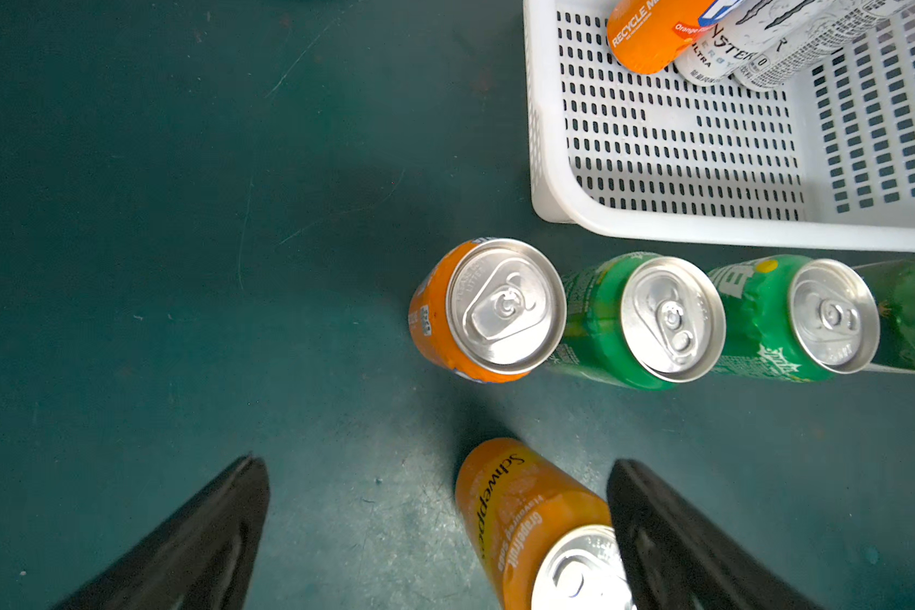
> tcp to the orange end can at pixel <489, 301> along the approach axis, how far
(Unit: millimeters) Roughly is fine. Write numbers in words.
Seventy millimetres.
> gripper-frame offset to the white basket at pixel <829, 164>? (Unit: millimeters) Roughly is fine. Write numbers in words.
Three hundred forty-five millimetres right, twenty-five millimetres up and two hundred sixty-four millimetres forward.
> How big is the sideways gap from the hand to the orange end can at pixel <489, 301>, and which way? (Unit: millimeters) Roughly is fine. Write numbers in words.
Twenty-one millimetres right.
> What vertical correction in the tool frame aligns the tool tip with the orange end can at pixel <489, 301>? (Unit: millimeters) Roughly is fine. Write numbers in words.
Nine millimetres up.
